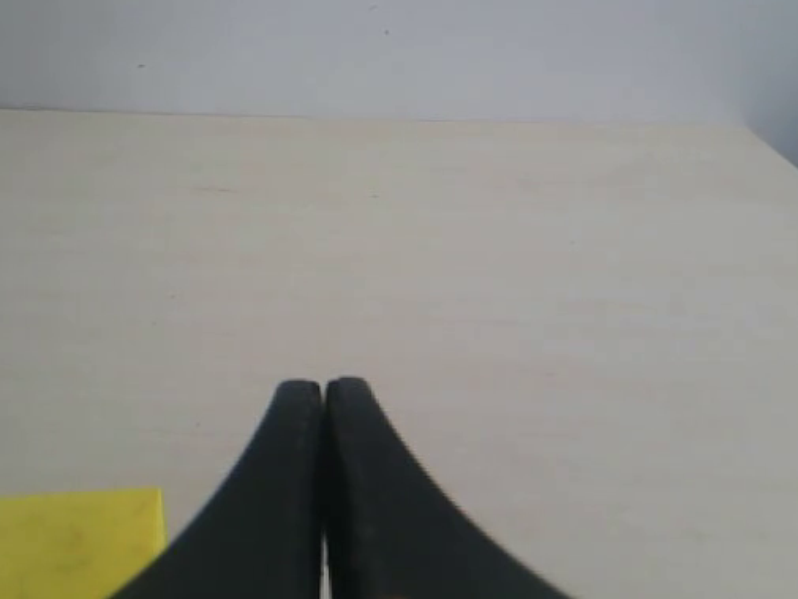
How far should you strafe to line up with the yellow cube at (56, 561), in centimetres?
7.1 centimetres left.

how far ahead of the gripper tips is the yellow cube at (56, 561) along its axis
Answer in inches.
2.7 inches.

